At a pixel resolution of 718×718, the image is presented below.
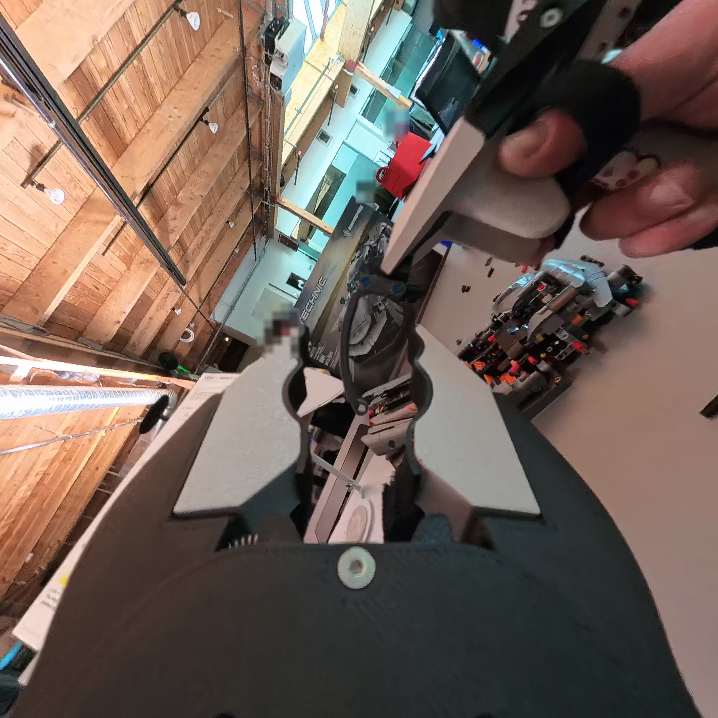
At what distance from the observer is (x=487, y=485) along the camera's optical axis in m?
0.066

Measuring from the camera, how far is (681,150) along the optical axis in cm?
12.1

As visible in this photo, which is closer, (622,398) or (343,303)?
(622,398)

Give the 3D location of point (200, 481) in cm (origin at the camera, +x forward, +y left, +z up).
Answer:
(6.7, 3.5, -2.7)

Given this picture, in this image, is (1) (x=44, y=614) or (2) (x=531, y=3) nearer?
(2) (x=531, y=3)

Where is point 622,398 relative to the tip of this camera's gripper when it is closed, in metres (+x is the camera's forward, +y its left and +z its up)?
(0.074, -0.197, -0.045)

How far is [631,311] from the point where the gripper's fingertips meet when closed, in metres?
0.247

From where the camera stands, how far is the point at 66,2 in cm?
201.5

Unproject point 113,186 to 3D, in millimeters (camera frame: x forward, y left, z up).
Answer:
(2642, 2153, 1510)

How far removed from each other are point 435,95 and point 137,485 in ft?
8.560

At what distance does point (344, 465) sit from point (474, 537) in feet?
2.169

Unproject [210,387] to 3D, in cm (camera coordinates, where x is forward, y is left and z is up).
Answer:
(62.0, 30.6, -6.0)

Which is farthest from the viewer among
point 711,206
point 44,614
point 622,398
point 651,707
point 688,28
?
point 44,614

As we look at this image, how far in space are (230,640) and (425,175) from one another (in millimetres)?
157

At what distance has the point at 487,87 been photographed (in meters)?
0.113

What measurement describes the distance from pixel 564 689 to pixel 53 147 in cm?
391.9

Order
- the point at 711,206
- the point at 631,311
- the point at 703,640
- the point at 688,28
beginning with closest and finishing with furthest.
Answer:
1. the point at 688,28
2. the point at 711,206
3. the point at 703,640
4. the point at 631,311

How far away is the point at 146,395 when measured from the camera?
4710 mm

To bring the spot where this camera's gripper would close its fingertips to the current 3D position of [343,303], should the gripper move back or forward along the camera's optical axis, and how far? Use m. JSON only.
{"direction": "forward", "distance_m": 0.514}

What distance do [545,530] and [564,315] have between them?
25.9 centimetres

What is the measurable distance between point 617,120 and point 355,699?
170mm

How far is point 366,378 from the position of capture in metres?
0.673

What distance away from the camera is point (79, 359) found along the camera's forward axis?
2.538 meters

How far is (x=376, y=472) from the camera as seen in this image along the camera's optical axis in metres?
0.524

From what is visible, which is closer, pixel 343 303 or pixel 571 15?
pixel 571 15

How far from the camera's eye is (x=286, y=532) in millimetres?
57

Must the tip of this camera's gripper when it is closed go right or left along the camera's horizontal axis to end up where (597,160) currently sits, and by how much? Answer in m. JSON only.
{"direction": "right", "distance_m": 0.091}
